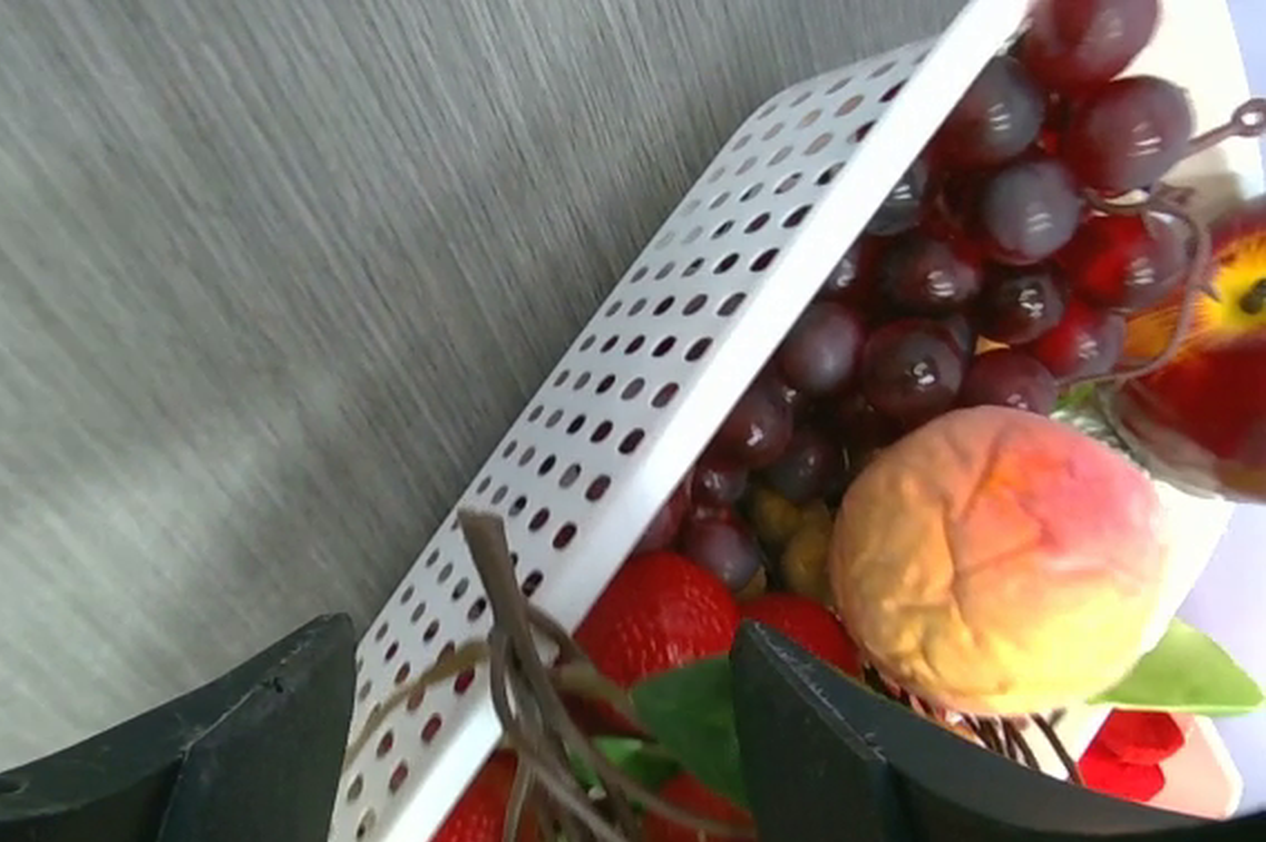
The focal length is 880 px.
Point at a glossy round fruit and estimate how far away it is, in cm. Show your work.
Location: (1128, 134)
Edges: (1097, 94), (1164, 175)
Apparent size = √((1164 - 1097)² + (175 - 94)²) = 105 px
True size ≈ 2.0 cm
Distance from the camera = focal length · true size / apparent size = 880 · 2.0 / 105 = 16.8 cm
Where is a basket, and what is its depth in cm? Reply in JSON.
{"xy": [678, 339], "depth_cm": 17.9}
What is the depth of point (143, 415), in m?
0.186
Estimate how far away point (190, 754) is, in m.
0.085
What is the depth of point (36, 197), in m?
0.163
